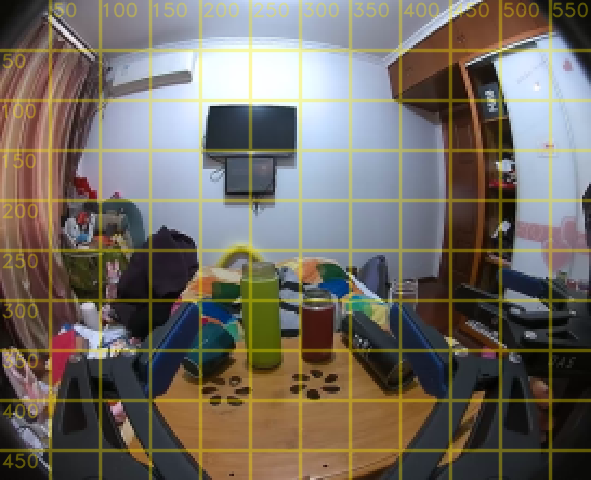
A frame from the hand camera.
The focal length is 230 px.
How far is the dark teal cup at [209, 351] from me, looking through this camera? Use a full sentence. The dark teal cup at [209, 351] is at a depth of 30.8 cm.
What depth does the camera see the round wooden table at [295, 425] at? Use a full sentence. From the lens, the round wooden table at [295, 425] is about 21.3 cm away.
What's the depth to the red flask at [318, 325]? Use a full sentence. Seen from the camera, the red flask at [318, 325] lies at a depth of 35.3 cm.
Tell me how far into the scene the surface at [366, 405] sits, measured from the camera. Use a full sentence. The distance between the lens and the surface at [366, 405] is 23.9 cm.
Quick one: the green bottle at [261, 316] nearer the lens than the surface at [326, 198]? Yes
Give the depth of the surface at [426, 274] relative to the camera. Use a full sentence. The range from the camera to the surface at [426, 274] is 229.4 cm.
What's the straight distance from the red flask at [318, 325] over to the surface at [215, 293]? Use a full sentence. The direct distance between the red flask at [318, 325] and the surface at [215, 293] works out to 61.3 cm.
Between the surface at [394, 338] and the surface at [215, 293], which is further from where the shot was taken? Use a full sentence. In this photo, of the surface at [215, 293] and the surface at [394, 338], the more distant one is the surface at [215, 293].
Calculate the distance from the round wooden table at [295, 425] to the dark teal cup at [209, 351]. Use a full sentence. The 3D distance between the round wooden table at [295, 425] and the dark teal cup at [209, 351] comes to 17.6 cm.
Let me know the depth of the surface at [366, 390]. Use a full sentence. Seen from the camera, the surface at [366, 390] lies at a depth of 27.3 cm.
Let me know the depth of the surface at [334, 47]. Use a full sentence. The surface at [334, 47] has a depth from the camera of 168.9 cm.
